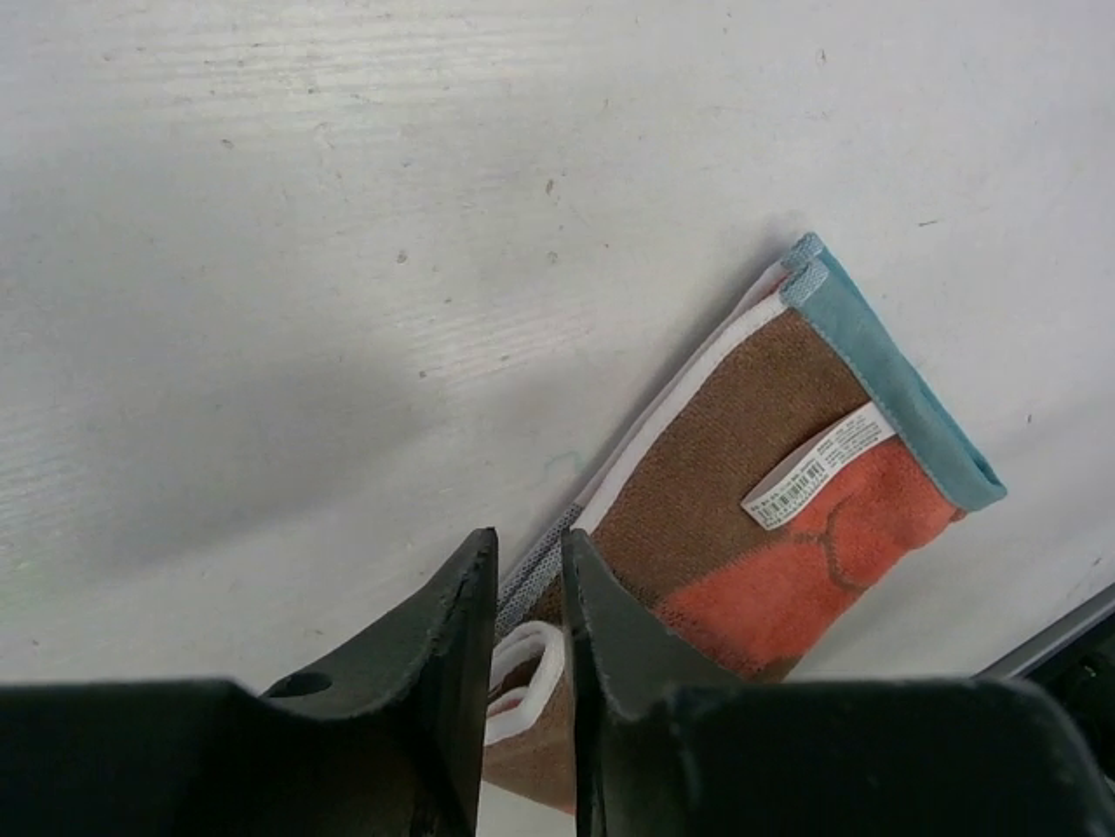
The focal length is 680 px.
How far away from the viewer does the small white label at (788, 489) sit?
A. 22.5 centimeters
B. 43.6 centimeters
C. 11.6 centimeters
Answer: A
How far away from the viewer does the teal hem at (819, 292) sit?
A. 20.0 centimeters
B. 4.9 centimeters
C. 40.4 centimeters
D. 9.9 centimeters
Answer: A
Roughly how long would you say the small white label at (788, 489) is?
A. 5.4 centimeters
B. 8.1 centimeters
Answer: A
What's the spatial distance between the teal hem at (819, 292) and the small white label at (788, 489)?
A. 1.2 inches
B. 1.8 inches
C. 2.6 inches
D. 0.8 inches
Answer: C
